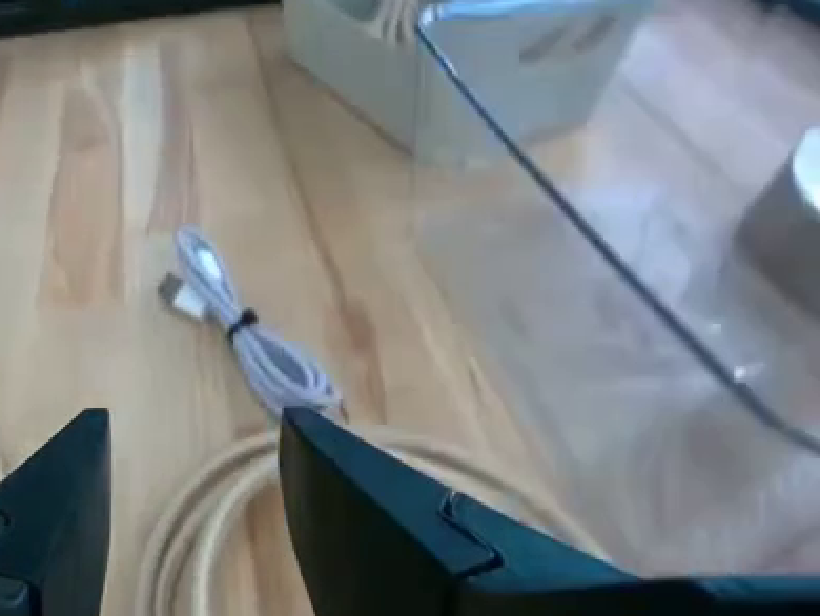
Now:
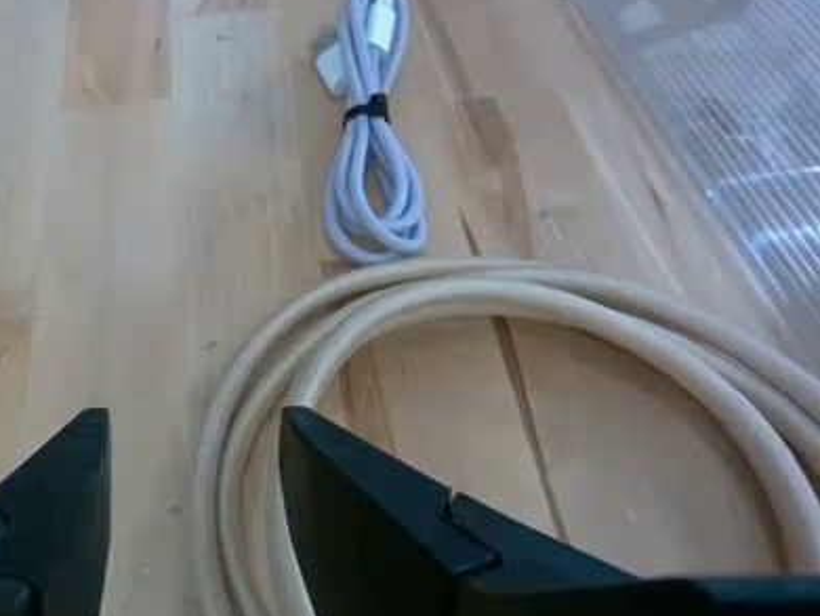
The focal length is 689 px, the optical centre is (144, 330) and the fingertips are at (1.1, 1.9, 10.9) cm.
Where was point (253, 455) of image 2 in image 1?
[181, 578]
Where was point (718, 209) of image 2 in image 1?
[519, 395]
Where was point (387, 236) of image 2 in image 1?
[308, 394]
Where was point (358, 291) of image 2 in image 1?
[262, 449]
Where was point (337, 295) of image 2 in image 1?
[247, 452]
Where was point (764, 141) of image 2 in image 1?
[550, 345]
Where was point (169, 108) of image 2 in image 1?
[122, 307]
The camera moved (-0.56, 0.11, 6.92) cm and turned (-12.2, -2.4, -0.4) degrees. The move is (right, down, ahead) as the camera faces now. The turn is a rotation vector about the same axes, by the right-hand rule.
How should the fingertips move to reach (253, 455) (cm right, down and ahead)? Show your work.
In image 1: (181, 578)
Lens distortion: small
With the camera's turn undone = (181, 578) rotated by (12.2, 2.4, 0.4) degrees = (206, 423)
Parallax in x = 206 - 253 = -47 px
Pixels from centre = 206 - 144 = 62 px
Depth = (focal length · move right - pixels from centre · move ahead) / parallax = (689 · (-0.56) - 62 · 6.92) / (-47) = (-385.84 - 429.04) / (-47) = -814.88 / (-47) = 17.3 cm
Right of the camera = (x - centre x) · depth / focal length = (253 - 144) · 17.3 / 689 = 2.7 cm
Down from the camera = (y - centre y) · depth / focal length = (455 - 330) · 17.3 / 689 = 3.1 cm
From the fingertips = (right, down, depth) - fingertips = (2.7, 3.1, 17.3) - (1.1, 1.9, 10.9) = (1.6, 1.2, 6.4) cm
Between the fingers? no
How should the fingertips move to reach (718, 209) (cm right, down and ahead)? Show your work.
In image 1: (519, 395)
Lens distortion: small
With the camera's turn undone = (519, 395) rotated by (12.2, 2.4, 0.4) degrees = (558, 250)
Parallax in x = 558 - 718 = -160 px
Pixels from centre = 558 - 144 = 414 px
Depth = (focal length · move right - pixels from centre · move ahead) / parallax = (689 · (-0.56) - 414 · 6.92) / (-160) = (-385.84 - 2864.88) / (-160) = -3250.72 / (-160) = 20.3 cm
Right of the camera ≈ 17.2 cm
Down from the camera ≈ -3.6 cm
From the fingertips = (right, down, depth) - fingertips = (17.2, -3.6, 20.3) - (1.1, 1.9, 10.9) = (16.1, -5.5, 9.4) cm
Between the fingers? no
